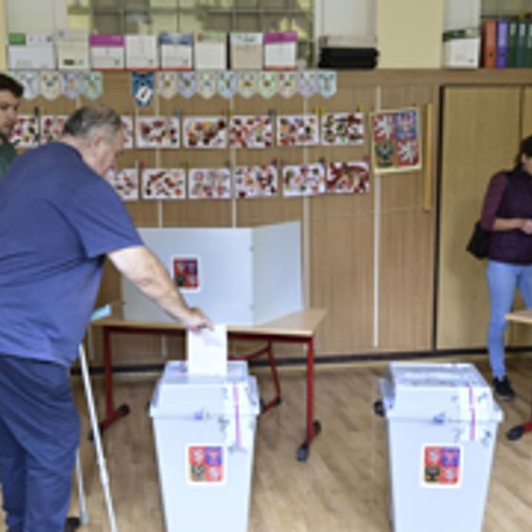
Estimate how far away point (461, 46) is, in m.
4.67
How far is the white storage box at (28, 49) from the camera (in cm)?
434.8
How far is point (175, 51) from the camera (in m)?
4.48
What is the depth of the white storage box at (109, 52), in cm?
441.8
